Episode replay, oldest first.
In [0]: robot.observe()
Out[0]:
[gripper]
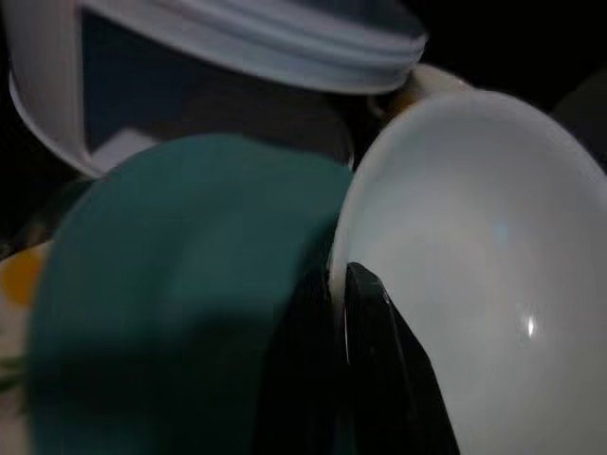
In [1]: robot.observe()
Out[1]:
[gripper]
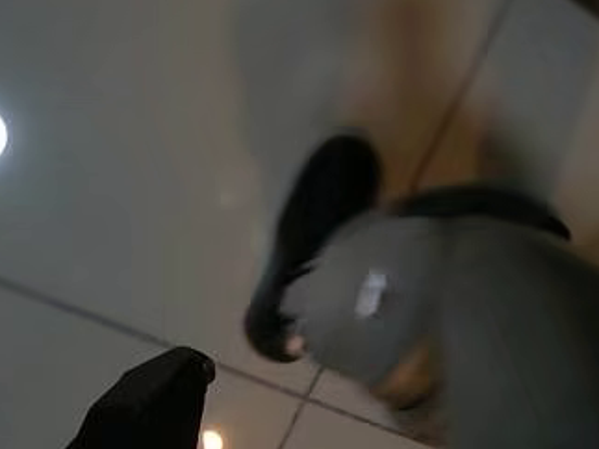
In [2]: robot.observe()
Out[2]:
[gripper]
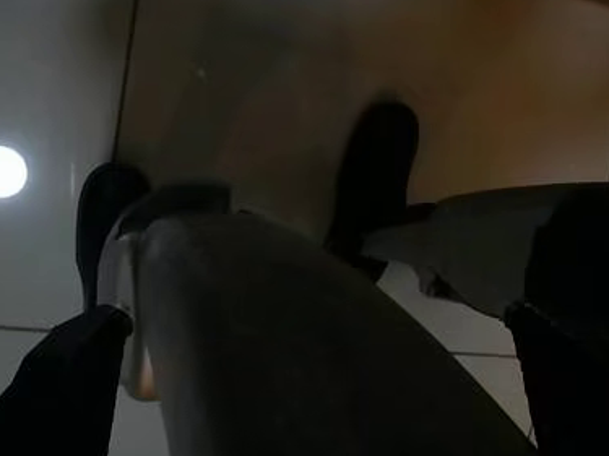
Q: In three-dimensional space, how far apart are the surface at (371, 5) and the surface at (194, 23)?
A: Roughly 16.3 cm.
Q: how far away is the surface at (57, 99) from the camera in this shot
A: Roughly 53.0 cm.
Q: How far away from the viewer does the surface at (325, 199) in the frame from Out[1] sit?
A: Roughly 59.6 cm.
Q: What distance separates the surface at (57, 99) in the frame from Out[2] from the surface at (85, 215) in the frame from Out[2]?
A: Roughly 9.6 cm.
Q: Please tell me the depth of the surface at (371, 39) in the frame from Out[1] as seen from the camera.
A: Roughly 59.6 cm.
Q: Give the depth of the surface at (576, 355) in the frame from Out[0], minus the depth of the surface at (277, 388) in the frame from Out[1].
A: -49.5 cm.
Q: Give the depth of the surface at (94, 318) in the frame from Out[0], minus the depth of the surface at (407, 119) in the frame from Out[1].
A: -49.2 cm.
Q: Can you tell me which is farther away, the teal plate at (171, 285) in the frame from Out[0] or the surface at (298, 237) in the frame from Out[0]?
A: The surface at (298, 237) in the frame from Out[0].
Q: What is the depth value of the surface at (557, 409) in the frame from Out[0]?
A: Roughly 14.7 cm.
